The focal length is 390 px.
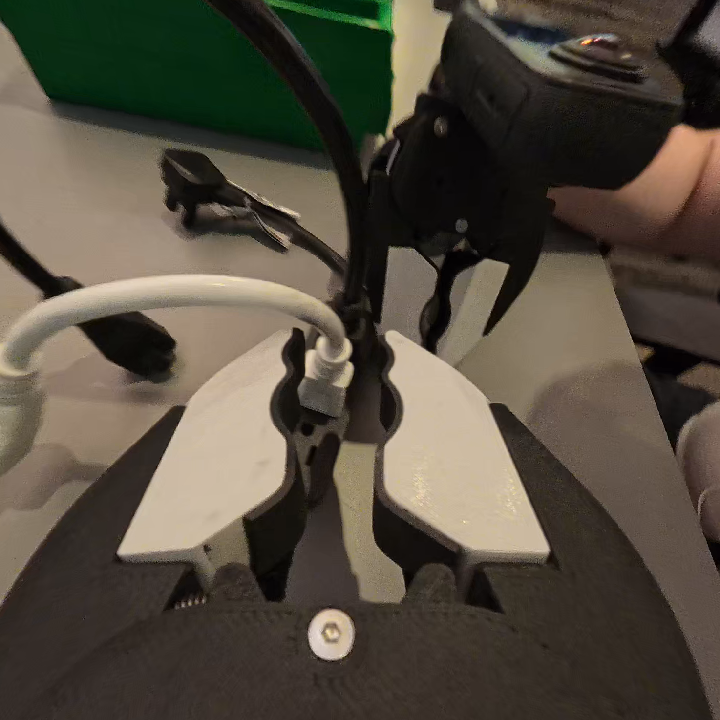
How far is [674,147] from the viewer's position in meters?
0.32

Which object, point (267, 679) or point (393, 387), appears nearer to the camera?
point (267, 679)

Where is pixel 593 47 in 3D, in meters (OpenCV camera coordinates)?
(0.057, -0.077, 0.100)

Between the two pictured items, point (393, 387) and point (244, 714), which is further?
point (393, 387)

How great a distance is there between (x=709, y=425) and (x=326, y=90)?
47.3 cm

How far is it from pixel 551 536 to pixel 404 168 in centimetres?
15.7

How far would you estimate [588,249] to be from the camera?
356 mm

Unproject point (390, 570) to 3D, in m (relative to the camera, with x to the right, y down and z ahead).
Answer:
(0.015, 0.106, 0.198)

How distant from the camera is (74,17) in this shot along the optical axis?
0.26 m

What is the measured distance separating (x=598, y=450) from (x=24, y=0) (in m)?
0.48

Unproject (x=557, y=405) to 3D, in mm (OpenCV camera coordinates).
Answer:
(131, 30, 268)

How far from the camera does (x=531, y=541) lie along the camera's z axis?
0.07 m

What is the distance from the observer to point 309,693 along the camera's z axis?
4.5 centimetres

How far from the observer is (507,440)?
0.09m

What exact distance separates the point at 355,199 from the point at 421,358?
2.41 inches

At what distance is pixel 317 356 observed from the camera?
6.33 inches

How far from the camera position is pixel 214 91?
0.30 metres

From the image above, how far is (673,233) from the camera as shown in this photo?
0.35m

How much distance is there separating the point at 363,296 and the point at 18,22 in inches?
12.88

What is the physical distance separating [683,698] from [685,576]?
0.794 feet
